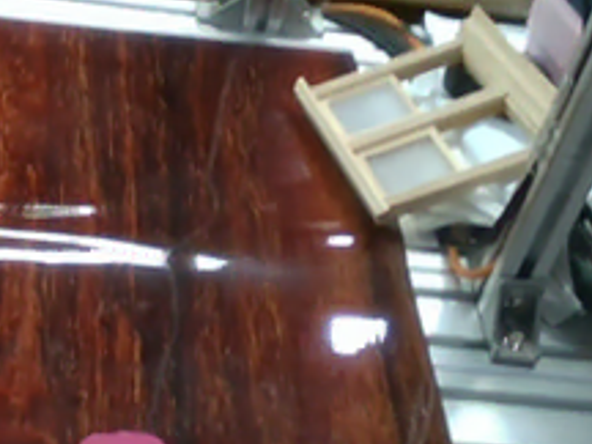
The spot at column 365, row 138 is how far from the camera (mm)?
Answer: 838 millimetres
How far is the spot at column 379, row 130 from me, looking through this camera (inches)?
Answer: 33.3 inches
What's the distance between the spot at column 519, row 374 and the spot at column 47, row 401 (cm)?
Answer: 28.0 centimetres
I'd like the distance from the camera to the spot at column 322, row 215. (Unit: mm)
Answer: 813 millimetres
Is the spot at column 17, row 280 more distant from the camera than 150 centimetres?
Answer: no
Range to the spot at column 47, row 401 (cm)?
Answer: 65.2 centimetres
